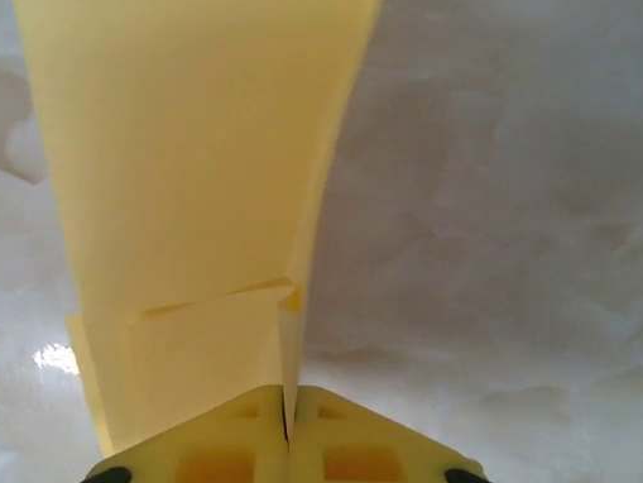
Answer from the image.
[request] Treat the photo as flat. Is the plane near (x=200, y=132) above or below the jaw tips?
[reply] above
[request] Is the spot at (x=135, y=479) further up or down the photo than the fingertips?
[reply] down
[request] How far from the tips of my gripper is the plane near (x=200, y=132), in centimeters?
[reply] 6.4 cm
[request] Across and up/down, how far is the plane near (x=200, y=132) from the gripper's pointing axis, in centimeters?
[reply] left: 2.0 cm and up: 4.2 cm
